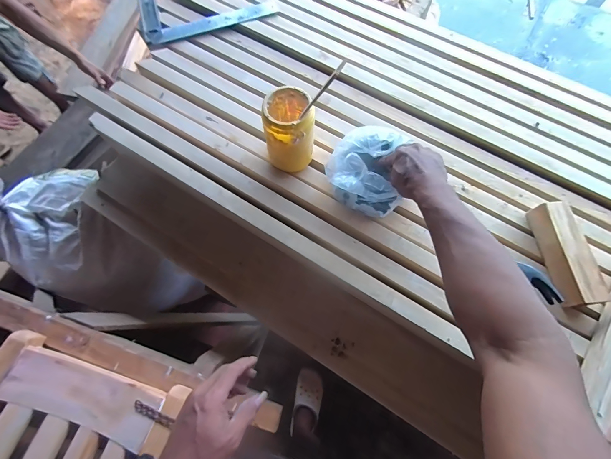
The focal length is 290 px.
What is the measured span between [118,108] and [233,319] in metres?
0.637

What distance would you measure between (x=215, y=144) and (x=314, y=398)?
108.1 centimetres

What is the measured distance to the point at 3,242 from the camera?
799mm

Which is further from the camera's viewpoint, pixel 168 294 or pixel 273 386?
pixel 273 386

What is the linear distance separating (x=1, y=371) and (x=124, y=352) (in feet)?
0.664

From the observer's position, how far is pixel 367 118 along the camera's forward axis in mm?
676

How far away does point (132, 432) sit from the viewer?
1.649ft

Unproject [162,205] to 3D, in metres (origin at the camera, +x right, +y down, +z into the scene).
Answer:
(-0.333, -0.057, 0.680)

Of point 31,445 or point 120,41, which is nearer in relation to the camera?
point 31,445

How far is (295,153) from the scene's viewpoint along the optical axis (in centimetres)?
55.1

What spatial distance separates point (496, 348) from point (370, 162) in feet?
1.358

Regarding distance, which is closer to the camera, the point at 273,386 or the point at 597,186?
the point at 597,186

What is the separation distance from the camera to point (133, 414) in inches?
20.38

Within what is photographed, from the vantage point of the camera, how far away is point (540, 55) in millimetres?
2001

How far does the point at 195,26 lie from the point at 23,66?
126.3 cm

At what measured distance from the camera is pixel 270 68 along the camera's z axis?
2.392ft

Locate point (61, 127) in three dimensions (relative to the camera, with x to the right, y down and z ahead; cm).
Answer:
(-101.1, -42.1, 121.4)

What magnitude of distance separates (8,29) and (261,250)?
1.639m

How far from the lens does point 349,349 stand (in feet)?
1.949

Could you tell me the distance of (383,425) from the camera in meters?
1.193

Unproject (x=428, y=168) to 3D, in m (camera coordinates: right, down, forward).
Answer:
(0.198, -0.098, 0.471)

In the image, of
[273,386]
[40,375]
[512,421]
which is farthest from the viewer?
[273,386]

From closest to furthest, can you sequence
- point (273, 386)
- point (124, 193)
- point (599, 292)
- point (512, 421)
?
1. point (512, 421)
2. point (599, 292)
3. point (124, 193)
4. point (273, 386)
